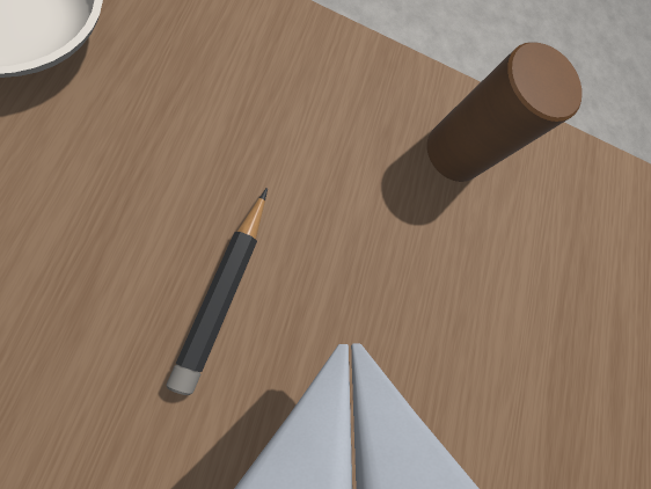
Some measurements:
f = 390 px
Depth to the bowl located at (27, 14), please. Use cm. 17.1
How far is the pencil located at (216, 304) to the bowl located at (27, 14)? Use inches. 6.0
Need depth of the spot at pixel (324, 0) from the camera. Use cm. 126.9
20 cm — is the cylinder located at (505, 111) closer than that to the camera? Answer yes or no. Yes
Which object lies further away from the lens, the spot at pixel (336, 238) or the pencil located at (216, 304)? spot at pixel (336, 238)
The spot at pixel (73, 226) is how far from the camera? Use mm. 161
